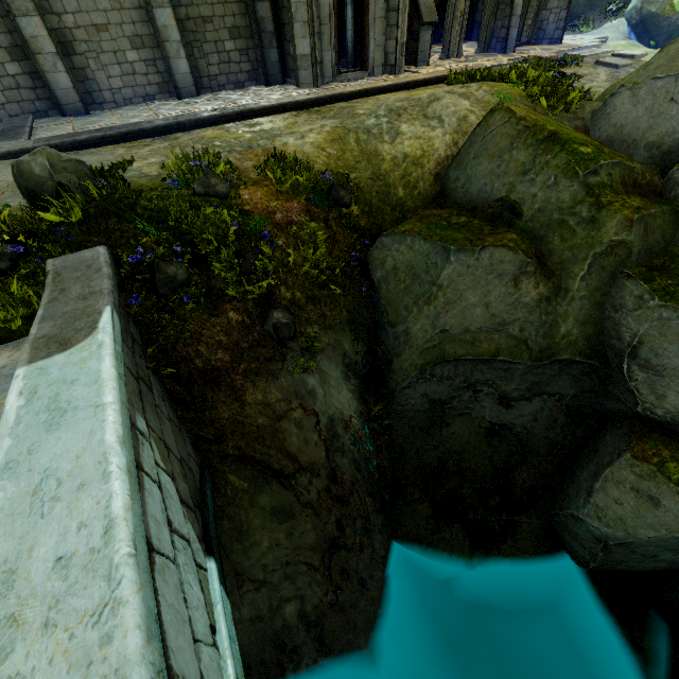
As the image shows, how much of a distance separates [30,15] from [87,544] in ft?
45.9

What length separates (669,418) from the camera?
6000 mm

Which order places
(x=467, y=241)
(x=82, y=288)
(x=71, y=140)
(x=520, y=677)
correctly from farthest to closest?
(x=520, y=677) → (x=71, y=140) → (x=467, y=241) → (x=82, y=288)

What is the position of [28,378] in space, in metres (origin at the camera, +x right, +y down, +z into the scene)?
(-2.40, 0.30, 2.61)

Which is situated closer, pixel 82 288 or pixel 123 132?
pixel 82 288

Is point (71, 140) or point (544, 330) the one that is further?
point (71, 140)

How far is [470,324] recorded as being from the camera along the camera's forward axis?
7.08 meters

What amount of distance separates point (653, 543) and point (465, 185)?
800 cm

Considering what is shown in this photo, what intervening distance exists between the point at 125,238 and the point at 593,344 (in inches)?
331

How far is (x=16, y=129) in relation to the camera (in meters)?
9.02

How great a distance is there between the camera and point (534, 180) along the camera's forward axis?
6.67 m

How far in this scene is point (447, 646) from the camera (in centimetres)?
916

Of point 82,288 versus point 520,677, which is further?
point 520,677

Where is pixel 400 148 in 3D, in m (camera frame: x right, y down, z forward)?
(1.59, -5.01, 8.88)

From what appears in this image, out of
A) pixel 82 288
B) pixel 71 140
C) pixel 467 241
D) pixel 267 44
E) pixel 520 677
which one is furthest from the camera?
pixel 267 44

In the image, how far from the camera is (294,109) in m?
10.4

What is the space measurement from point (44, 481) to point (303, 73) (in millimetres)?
13887

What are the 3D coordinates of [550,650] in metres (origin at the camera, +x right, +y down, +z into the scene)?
(5.40, 7.99, 8.71)

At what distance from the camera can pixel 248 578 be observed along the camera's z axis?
651cm

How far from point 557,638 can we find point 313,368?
973cm

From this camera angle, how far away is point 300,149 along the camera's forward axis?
8.40 metres

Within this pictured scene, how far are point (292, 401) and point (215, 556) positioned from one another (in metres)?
3.24

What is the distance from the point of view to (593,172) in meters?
6.23
